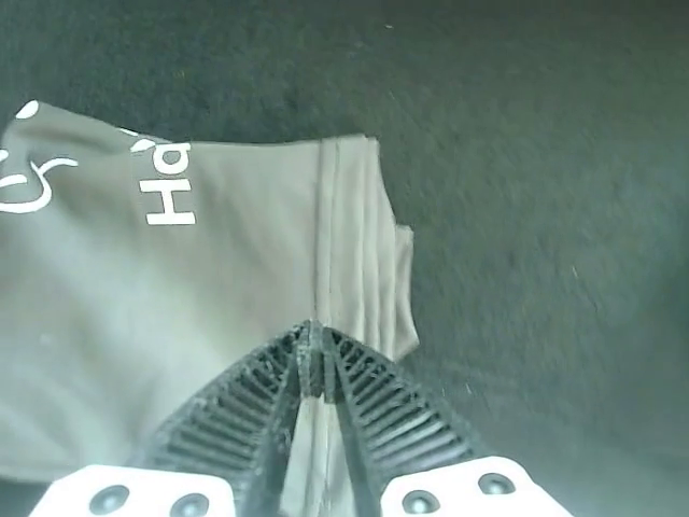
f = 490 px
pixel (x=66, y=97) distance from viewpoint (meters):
0.226
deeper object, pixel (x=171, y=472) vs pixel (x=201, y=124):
pixel (x=201, y=124)
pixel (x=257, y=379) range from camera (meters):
0.090
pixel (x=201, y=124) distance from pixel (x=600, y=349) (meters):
0.203
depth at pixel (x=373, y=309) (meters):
0.168
